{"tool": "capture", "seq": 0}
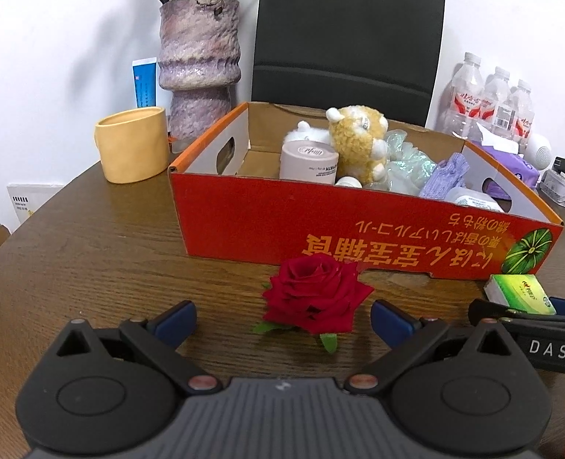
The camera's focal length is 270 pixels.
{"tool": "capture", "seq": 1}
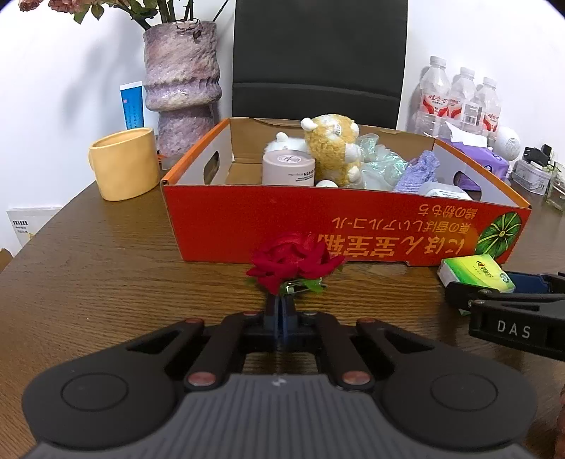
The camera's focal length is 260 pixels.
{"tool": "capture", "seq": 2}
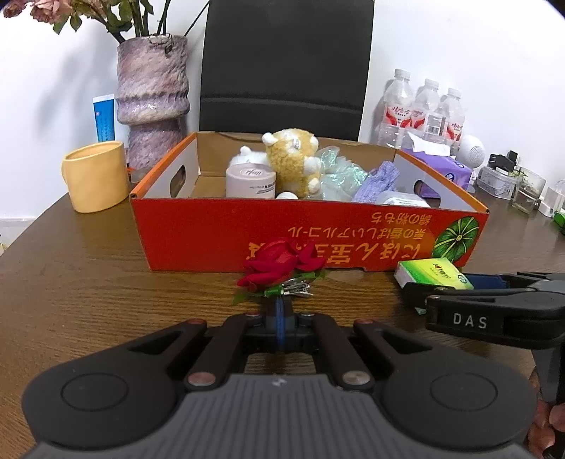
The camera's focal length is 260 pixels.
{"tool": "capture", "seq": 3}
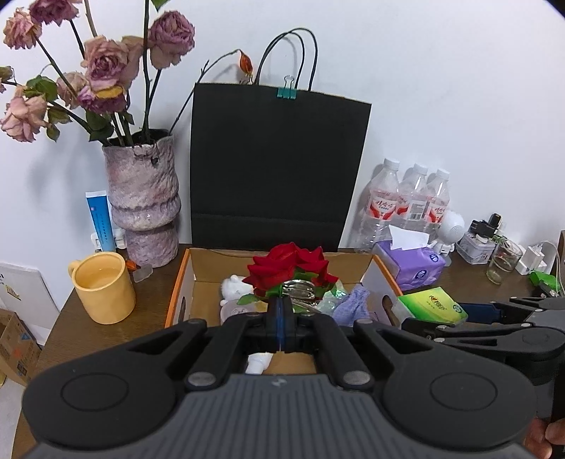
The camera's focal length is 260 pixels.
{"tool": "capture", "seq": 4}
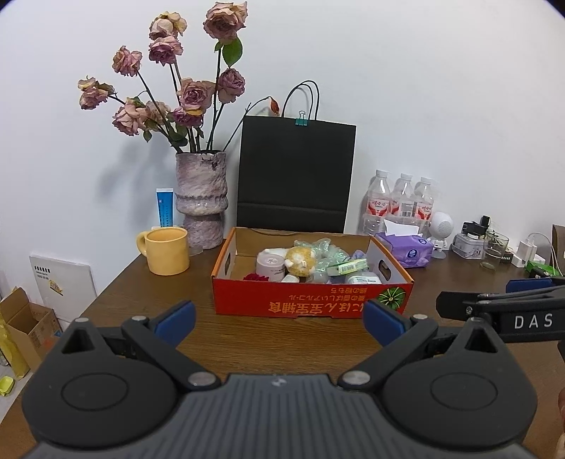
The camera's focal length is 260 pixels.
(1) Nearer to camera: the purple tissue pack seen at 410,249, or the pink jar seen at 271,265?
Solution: Of the purple tissue pack seen at 410,249 and the pink jar seen at 271,265, the one in front from the camera's view is the pink jar.
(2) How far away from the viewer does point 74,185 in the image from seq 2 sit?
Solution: The camera's distance to point 74,185 in the image from seq 2 comes out to 10.3 inches.
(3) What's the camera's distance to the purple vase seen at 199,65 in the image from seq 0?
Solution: The depth of the purple vase seen at 199,65 in the image from seq 0 is 12.9 inches.
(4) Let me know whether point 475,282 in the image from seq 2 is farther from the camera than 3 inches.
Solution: Yes.
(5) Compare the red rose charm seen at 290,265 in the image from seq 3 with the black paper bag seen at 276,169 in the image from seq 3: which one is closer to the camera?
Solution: Of the black paper bag seen at 276,169 in the image from seq 3 and the red rose charm seen at 290,265 in the image from seq 3, the one nearer the lens is the red rose charm.
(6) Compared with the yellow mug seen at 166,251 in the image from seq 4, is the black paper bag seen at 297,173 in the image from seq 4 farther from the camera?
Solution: Yes.
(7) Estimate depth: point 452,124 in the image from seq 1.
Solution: The estimated depth of point 452,124 in the image from seq 1 from the camera is 15.8 inches.
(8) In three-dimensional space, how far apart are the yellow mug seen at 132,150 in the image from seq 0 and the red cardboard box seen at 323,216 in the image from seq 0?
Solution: Straight-line distance, the yellow mug seen at 132,150 in the image from seq 0 to the red cardboard box seen at 323,216 in the image from seq 0: 9.5 inches.
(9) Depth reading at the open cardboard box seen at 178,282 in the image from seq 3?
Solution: The open cardboard box seen at 178,282 in the image from seq 3 has a depth from the camera of 13.5 inches.
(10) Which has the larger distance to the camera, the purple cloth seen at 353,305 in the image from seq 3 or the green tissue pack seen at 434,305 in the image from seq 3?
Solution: Depth comparison of the purple cloth seen at 353,305 in the image from seq 3 and the green tissue pack seen at 434,305 in the image from seq 3: the farther is the purple cloth.
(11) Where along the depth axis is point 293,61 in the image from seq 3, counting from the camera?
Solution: The camera depth at point 293,61 in the image from seq 3 is 15.4 inches.
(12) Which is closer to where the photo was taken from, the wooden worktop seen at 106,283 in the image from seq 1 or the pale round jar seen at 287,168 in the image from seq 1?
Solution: From the camera's viewpoint, the closer of the wooden worktop seen at 106,283 in the image from seq 1 and the pale round jar seen at 287,168 in the image from seq 1 is the wooden worktop.
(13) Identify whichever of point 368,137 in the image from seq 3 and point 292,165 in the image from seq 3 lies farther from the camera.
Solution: Ranking point 368,137 in the image from seq 3 and point 292,165 in the image from seq 3 by depth, the farther comes out as point 368,137 in the image from seq 3.
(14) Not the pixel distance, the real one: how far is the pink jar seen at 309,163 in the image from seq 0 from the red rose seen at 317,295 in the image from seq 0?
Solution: Taking depth into account, the pink jar seen at 309,163 in the image from seq 0 and the red rose seen at 317,295 in the image from seq 0 are 5.3 inches apart.
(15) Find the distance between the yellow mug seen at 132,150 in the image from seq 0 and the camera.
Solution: Seen from the camera, the yellow mug seen at 132,150 in the image from seq 0 lies at a depth of 10.9 inches.
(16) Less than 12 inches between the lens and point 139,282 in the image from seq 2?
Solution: Yes.
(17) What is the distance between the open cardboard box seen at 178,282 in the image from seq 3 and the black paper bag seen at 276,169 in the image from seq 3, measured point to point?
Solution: The distance separating the open cardboard box seen at 178,282 in the image from seq 3 and the black paper bag seen at 276,169 in the image from seq 3 is roughly 8.4 inches.
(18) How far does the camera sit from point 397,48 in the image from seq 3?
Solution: In camera coordinates, point 397,48 in the image from seq 3 has a depth of 14.8 inches.
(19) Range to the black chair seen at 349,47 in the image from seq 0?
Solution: As far as I can tell, the black chair seen at 349,47 in the image from seq 0 is 11.7 inches from the camera.
